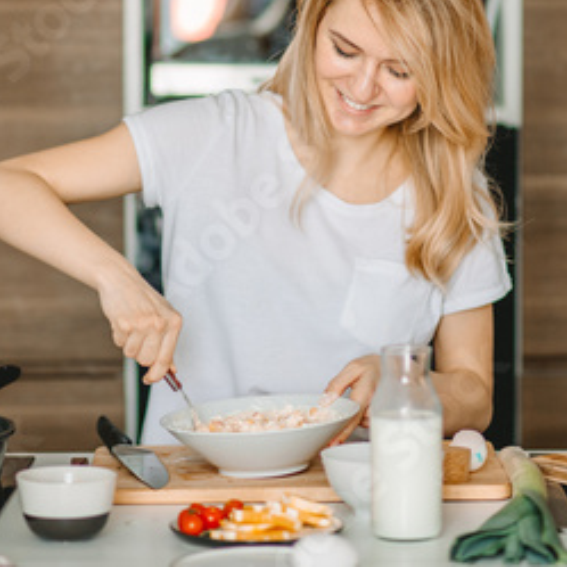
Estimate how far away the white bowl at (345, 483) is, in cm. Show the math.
Endpoints: (359, 441), (363, 518)
Actual size ≈ 8.2 cm
Size in the image = sqrt((363 - 359)^2 + (518 - 441)^2) = 77 px
Focal length ≈ 1260 px
Depth = focal length * actual size / size in the image = 1260 * 8.2 / 77 = 134.2 cm
